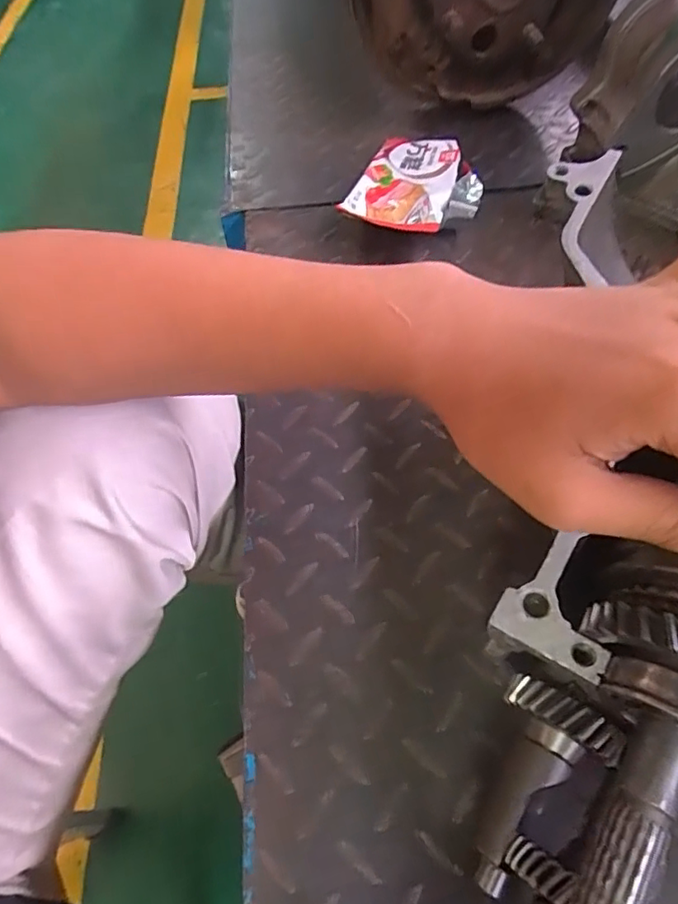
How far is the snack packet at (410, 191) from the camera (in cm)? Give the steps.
Endpoints: (336, 205), (478, 208)
Real size: about 13.0 cm
Apparent size = sqrt((478 - 336)^2 + (208 - 205)^2) = 142 px
Focal length: about 550 px
Distance from the camera = focal length * real size / apparent size = 550 * 13.0 / 142 = 50.4 cm
